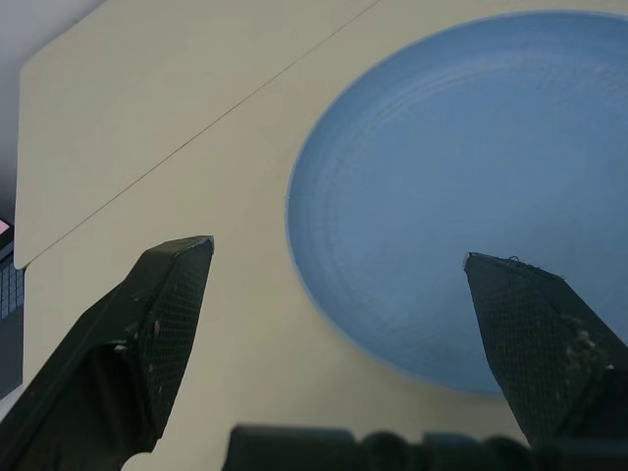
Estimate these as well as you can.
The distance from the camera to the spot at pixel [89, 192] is 0.35m.
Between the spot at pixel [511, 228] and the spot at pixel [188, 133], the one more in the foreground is the spot at pixel [511, 228].
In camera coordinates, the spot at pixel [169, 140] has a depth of 0.33m.
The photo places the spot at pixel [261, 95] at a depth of 0.30m.
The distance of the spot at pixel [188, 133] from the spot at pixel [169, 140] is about 0.02m.
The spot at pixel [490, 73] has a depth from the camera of 0.21m.
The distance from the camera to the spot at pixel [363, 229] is 0.20m.
